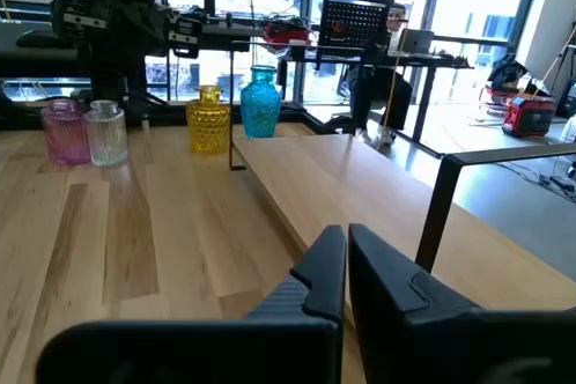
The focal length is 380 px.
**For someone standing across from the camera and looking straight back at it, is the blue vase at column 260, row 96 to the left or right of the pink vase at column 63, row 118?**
Left.

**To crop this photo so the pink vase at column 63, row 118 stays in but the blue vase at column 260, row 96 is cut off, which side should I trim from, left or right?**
Right.

